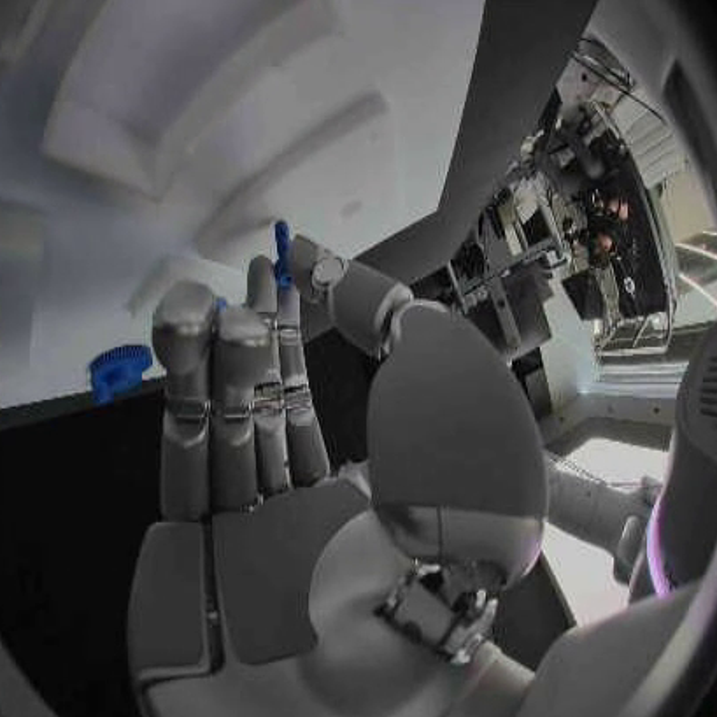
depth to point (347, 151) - 93mm
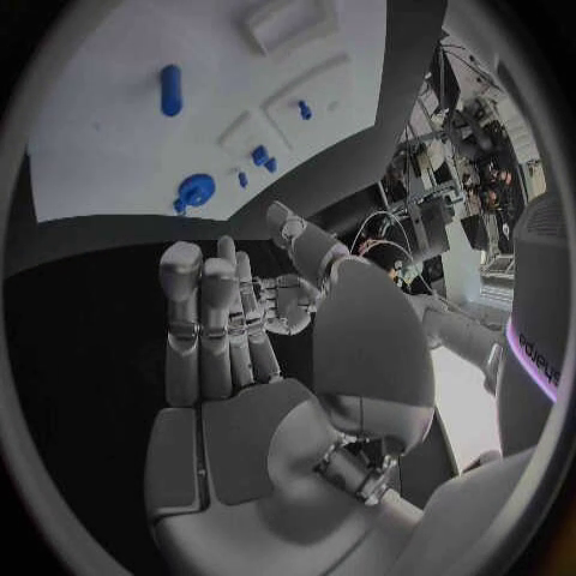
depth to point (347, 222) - 1355mm
